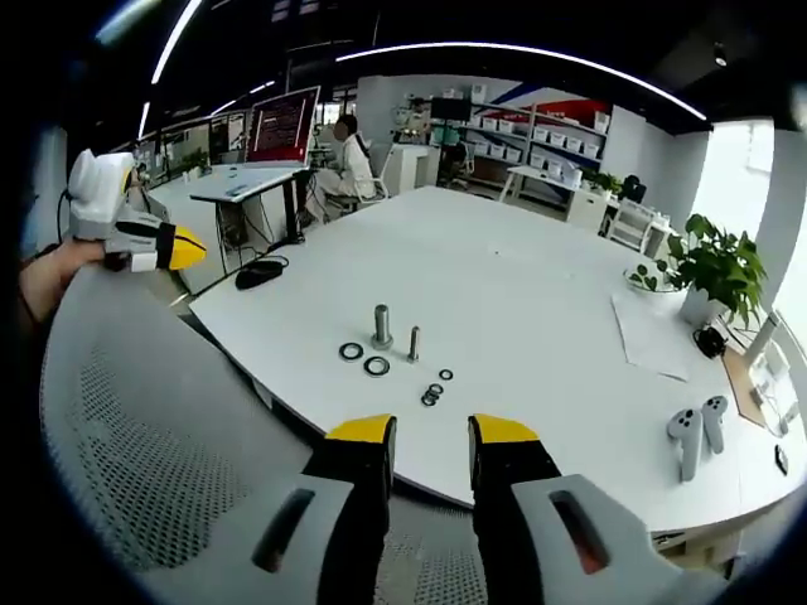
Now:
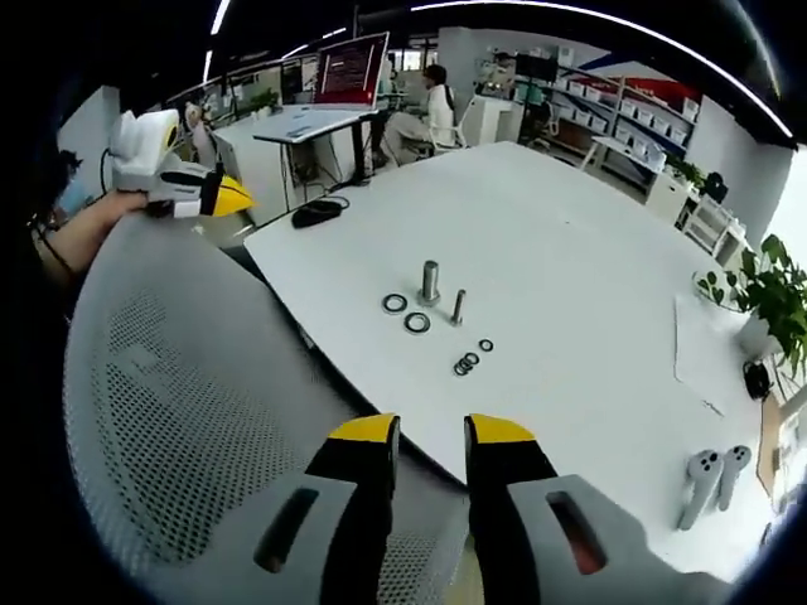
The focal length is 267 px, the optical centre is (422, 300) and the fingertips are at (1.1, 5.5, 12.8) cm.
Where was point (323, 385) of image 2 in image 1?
[289, 441]
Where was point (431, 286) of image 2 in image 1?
[384, 330]
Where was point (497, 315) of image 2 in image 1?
[450, 346]
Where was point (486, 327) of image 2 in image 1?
[442, 358]
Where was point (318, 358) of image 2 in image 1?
[280, 416]
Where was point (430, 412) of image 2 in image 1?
[408, 443]
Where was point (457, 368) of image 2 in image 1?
[425, 399]
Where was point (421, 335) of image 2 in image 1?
[382, 377]
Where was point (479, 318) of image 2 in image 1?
[435, 353]
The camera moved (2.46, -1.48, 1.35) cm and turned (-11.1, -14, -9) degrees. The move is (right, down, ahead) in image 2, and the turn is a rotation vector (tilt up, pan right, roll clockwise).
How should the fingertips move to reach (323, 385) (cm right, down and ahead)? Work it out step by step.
In image 1: (289, 441)
Lens distortion: too large to triangulate
Estimated depth ~ 31.2 cm
Right of the camera ~ -12.7 cm
Down from the camera ~ 10.9 cm
From the fingertips = (right, down, depth) - fingertips = (-12.7, 10.9, 31.2) - (1.1, 5.5, 12.8) = (-13.8, 5.4, 18.4) cm
Is that point where the fingertips would close? no
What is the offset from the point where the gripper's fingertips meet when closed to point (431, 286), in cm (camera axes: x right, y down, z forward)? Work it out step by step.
In image 1: (384, 330)
Lens distortion: too large to triangulate
Estimated depth ~ 35.7 cm
Right of the camera = (x - centre x) * depth / focal length = (431 - 422) * 35.7 / 267 = 1.2 cm
Down from the camera = (y - centre y) * depth / focal length = (286 - 300) * 35.7 / 267 = -1.9 cm
From the fingertips = (right, down, depth) - fingertips = (1.2, -1.9, 35.7) - (1.1, 5.5, 12.8) = (0.1, -7.4, 22.9) cm
Is that point where the fingertips would close? no
